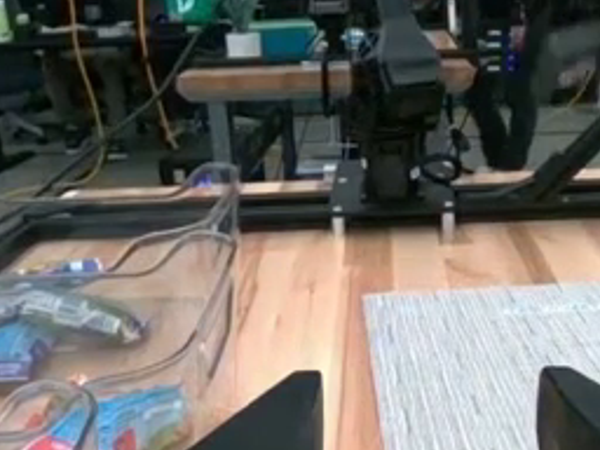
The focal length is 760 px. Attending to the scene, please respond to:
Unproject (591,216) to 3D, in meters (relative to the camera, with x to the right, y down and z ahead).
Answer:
(0.290, -0.008, 0.734)

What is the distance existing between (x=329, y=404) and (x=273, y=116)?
82.17 inches

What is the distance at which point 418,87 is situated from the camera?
68.0cm

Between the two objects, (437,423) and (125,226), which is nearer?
(437,423)

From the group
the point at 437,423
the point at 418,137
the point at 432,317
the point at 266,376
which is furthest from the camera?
the point at 418,137

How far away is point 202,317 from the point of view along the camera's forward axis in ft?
1.805

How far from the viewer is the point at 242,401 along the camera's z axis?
46.7 cm

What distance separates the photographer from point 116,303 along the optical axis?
619 mm

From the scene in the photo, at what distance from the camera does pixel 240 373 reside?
49.9cm

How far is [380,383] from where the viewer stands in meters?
0.472

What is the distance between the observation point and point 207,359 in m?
0.514

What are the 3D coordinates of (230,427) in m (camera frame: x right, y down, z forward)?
(-0.008, 0.023, 0.084)

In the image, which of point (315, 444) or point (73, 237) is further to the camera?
point (73, 237)

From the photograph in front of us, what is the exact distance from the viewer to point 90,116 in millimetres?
3826

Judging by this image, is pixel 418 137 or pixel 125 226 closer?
pixel 418 137

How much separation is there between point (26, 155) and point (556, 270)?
146.99 inches

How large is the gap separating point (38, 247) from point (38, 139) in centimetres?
345.0

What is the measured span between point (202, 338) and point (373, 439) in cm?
16.0

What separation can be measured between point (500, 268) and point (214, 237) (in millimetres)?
271

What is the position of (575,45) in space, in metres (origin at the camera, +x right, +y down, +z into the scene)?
(0.160, -0.104, 0.434)

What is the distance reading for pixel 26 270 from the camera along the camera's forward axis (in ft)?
2.361

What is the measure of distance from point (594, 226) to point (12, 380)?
517mm

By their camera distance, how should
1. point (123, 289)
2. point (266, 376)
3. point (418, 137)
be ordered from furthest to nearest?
point (418, 137) → point (123, 289) → point (266, 376)
